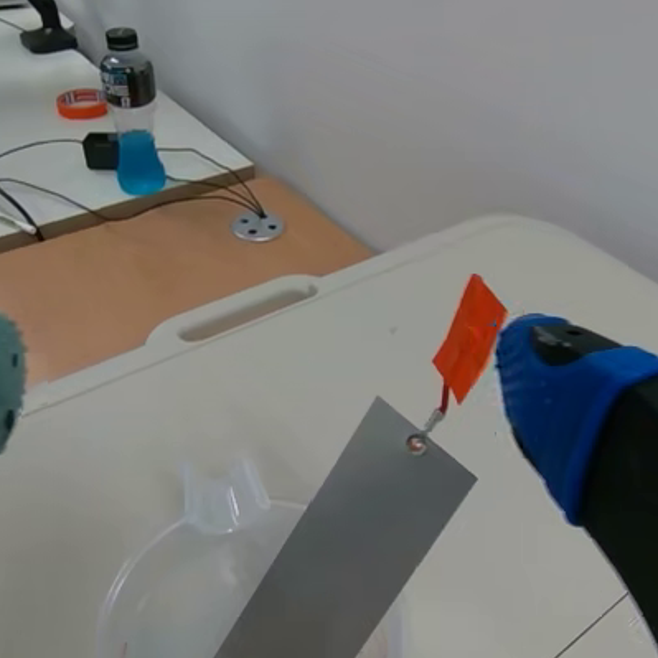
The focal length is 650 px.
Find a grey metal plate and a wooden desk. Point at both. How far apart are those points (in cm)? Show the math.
Grey metal plate: at (337, 564), depth ~ 21.1 cm
Wooden desk: at (33, 284), depth ~ 79.7 cm
Offset in the image plane ~ 38.3 cm
Depth offset = 79.7 - 21.1 = 58.6 cm
Distance = sqrt(offset in the image plane**2 + depth offset**2) = sqrt(38.3**2 + 58.6**2) = 70.0 cm
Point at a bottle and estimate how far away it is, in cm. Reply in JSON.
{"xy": [127, 114], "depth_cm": 88.1}
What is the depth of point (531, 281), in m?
0.481
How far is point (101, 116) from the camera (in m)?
1.128
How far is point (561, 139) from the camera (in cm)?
59.0
